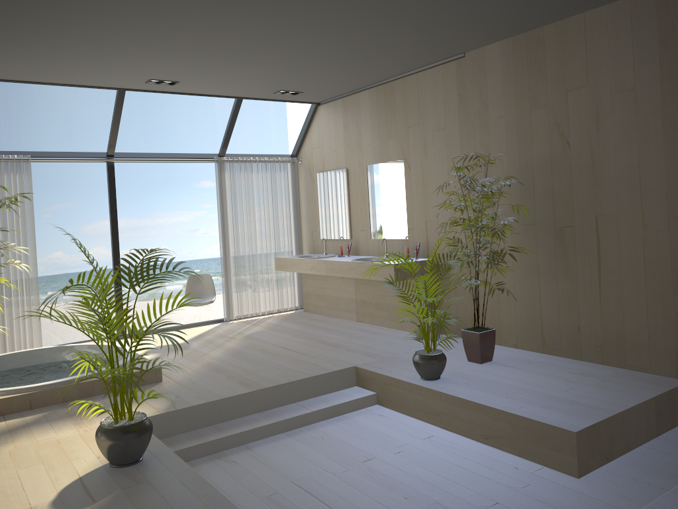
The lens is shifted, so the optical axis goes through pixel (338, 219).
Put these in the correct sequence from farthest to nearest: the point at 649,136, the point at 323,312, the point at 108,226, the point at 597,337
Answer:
1. the point at 108,226
2. the point at 323,312
3. the point at 597,337
4. the point at 649,136

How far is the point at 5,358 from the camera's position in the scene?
18.1ft

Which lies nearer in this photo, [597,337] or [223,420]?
[223,420]

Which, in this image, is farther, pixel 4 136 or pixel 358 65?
pixel 4 136

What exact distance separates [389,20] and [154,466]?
135 inches

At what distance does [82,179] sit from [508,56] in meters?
13.9

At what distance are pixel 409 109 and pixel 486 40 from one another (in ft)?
4.11

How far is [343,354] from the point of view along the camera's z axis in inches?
214

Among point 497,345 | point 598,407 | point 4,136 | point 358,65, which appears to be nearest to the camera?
point 598,407

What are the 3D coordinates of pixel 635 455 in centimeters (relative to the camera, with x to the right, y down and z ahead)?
(180, 143, 355)

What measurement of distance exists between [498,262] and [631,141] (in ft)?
4.41

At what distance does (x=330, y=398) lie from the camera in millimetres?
4687

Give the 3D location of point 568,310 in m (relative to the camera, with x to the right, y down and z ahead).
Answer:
(1.89, 0.75, 4.82)

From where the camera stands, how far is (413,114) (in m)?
6.20

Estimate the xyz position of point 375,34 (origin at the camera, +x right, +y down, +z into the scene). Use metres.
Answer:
(0.30, -1.52, 4.83)

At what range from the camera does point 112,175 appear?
22.2 ft

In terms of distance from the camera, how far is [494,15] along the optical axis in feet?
14.8

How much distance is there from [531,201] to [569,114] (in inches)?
31.1

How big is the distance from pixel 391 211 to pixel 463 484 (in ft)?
11.9

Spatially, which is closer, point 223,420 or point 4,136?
point 223,420

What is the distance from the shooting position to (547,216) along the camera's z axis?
16.2 ft

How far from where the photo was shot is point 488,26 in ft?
15.7

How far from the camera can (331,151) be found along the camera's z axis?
7.47 metres
